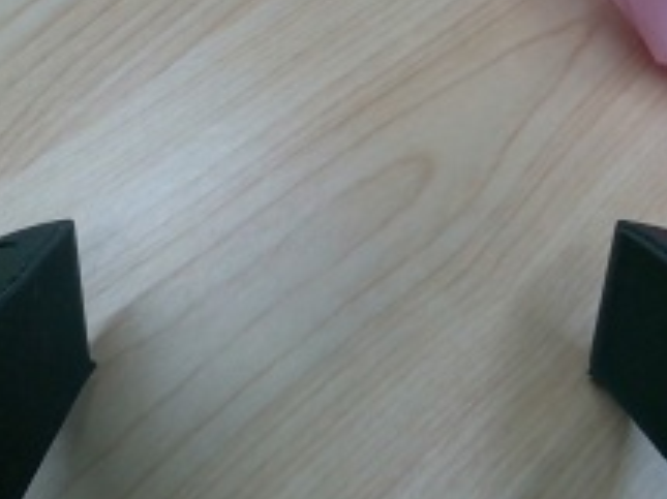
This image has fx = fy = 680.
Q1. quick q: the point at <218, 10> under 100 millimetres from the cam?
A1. No.

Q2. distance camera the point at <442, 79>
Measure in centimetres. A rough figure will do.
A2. About 13 centimetres.

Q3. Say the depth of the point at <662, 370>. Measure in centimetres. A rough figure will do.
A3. About 8 centimetres.

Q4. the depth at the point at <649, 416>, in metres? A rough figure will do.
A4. About 0.08 metres.

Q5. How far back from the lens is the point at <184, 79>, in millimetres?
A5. About 126 millimetres.

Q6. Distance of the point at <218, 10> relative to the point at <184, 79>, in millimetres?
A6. About 18 millimetres.

